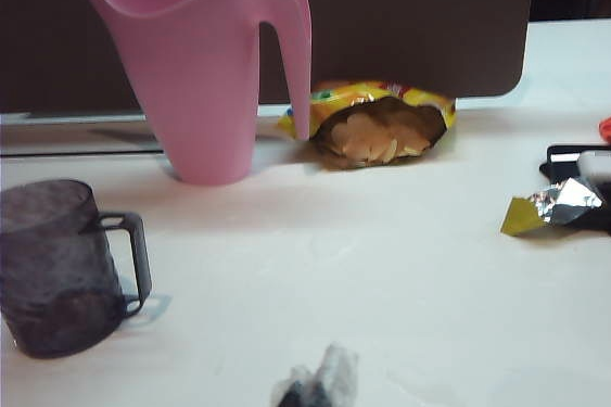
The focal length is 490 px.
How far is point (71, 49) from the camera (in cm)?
72.1
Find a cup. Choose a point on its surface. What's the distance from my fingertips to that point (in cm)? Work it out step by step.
Where the fingertips would meet: at (307, 392), depth ≈ 9.6 cm
Cup: at (63, 302), depth ≈ 32.1 cm
Forward = object depth − fingertip depth = 32.1 − 9.6 = 22.5 cm
Right of the fingertips ≈ -17.8 cm
Down from the fingertips ≈ 2.9 cm
Straight-line distance = √(forward² + right² + down²) = √(22.5² + (-17.8)² + 2.9²) = 28.8 cm
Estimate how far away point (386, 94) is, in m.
0.601
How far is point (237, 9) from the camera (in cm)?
45.8
